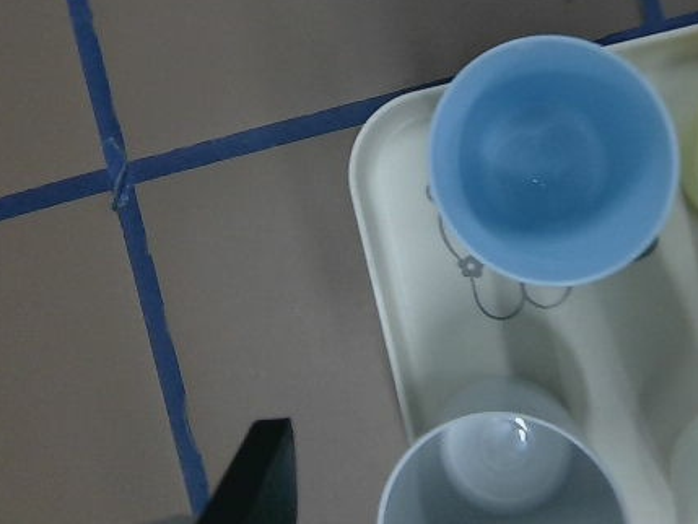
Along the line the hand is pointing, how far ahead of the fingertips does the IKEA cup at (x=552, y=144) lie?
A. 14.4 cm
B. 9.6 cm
A
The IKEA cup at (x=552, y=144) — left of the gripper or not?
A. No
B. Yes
A
